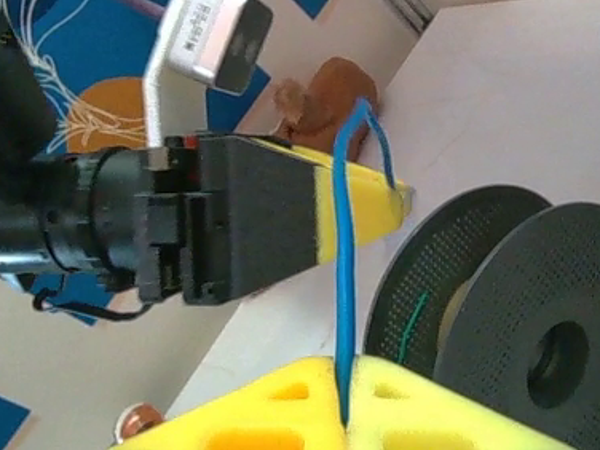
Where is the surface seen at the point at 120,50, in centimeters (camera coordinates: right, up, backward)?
(-22.5, 22.0, -78.5)

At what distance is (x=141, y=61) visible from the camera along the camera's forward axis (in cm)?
80.0

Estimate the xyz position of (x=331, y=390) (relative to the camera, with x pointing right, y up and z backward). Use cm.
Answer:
(0.4, -2.1, -8.2)

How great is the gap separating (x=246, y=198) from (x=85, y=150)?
0.619 m

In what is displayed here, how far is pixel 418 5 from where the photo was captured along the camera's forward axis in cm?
95.0

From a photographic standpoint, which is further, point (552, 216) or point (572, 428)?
point (572, 428)

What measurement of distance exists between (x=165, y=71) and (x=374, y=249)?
494mm

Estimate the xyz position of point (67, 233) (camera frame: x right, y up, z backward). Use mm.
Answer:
(-97, -3, -270)

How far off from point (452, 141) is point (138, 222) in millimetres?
556

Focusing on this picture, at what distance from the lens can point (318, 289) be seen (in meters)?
0.760

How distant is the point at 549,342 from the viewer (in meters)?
0.415

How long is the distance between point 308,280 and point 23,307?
351mm

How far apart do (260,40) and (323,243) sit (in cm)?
11.3

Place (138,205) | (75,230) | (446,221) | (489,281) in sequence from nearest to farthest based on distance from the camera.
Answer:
(138,205)
(75,230)
(489,281)
(446,221)

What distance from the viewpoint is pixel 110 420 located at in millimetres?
887

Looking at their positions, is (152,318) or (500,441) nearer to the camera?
(500,441)

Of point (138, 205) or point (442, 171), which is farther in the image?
point (442, 171)

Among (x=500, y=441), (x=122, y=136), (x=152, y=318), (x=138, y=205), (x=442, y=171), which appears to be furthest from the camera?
(x=152, y=318)

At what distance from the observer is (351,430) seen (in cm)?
7.2

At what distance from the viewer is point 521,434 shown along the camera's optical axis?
2.76 inches

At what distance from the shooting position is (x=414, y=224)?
700 mm

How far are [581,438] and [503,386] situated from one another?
9.2cm

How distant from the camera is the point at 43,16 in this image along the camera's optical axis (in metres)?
0.738
